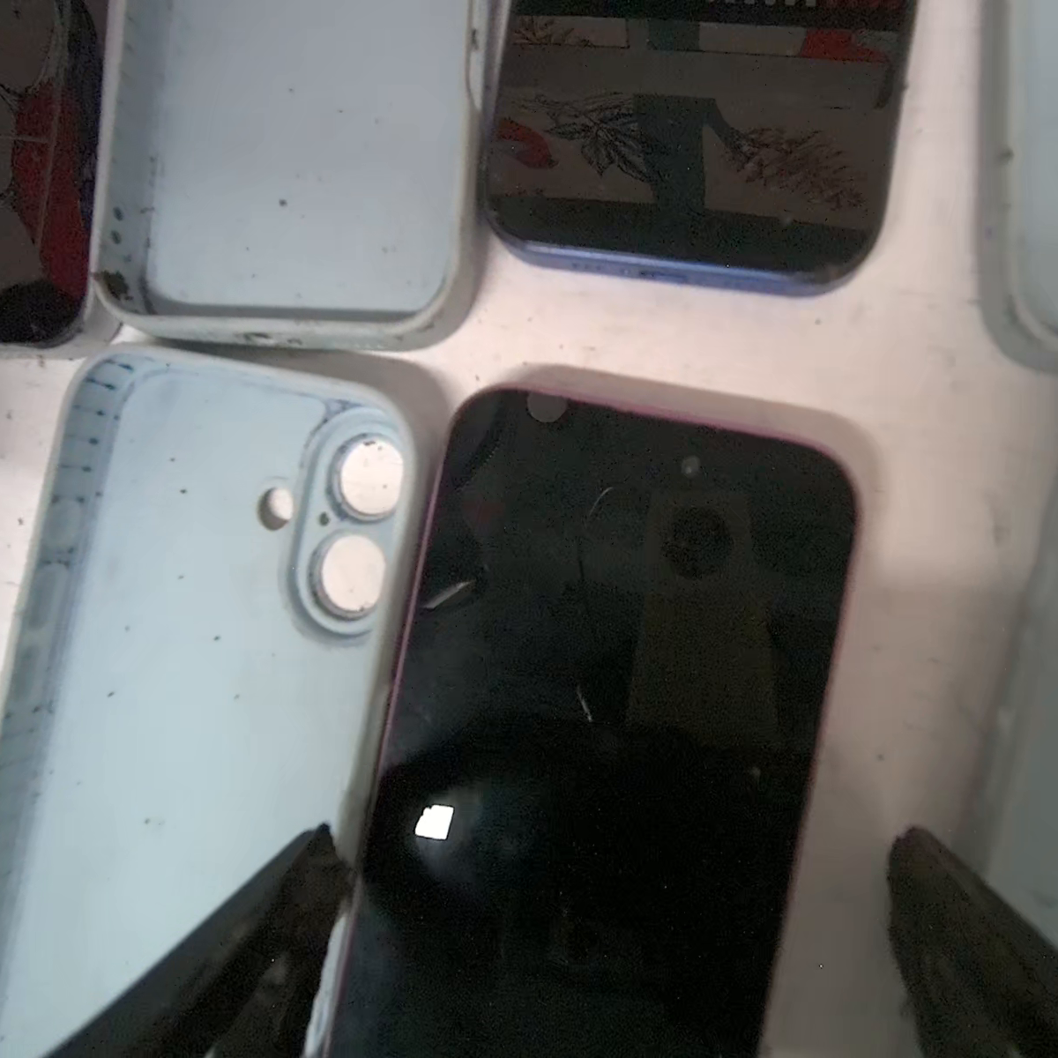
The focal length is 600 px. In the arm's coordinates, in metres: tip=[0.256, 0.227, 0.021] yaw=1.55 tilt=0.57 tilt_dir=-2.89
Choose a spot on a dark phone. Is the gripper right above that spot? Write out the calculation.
Dark phone: at (632, 623)
Spot straight below the gripper: (612, 848)
Offset right in the picture ≈ 0.004 m
Offset up in the picture ≈ 0.034 m
Picture right, in the arm's axes = (cos(yaw), sin(yaw)) = (cos(1.55), sin(1.55)) = (0.021, 1.000)
Picture up, in the arm's axes = (-sin(yaw), cos(yaw)) = (-1.000, 0.021)
Move = offset right * picture right + offset up * picture up = 0.004 * (0.021, 1.000) + 0.034 * (-1.000, 0.021) = (-0.034, 0.005) m
New position = tip + move = (0.256, 0.227) + (-0.034, 0.005) = (0.222, 0.232) m
Distance to move = sqrt((-0.034)^2 + 0.005^2) = 0.034 m
Lined up (within 0.02 m)? 0.034 >= 0.02, so no
